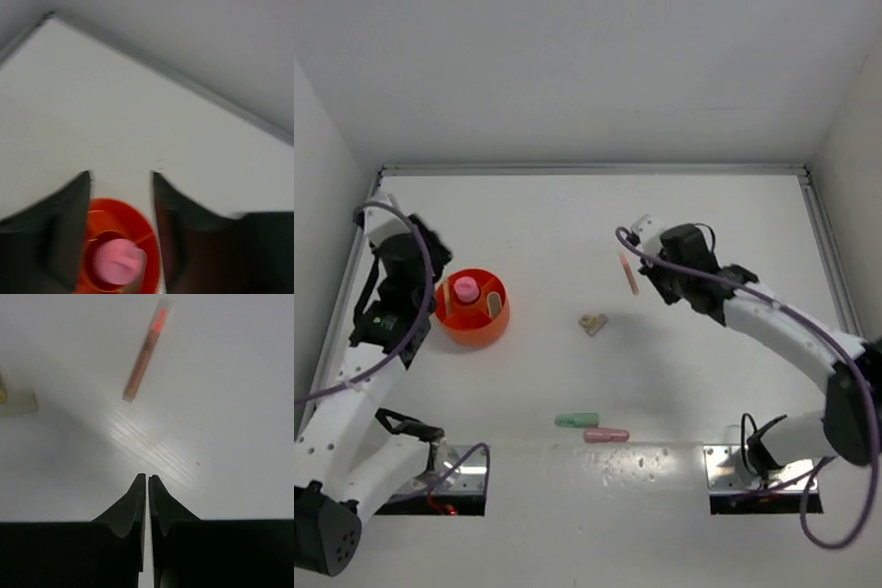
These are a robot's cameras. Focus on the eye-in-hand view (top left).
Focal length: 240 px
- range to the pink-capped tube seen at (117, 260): 0.228 meters
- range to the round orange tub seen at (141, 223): 0.329 meters
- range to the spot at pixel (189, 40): 0.586 meters
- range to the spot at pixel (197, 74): 0.656 meters
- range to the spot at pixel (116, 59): 0.567 meters
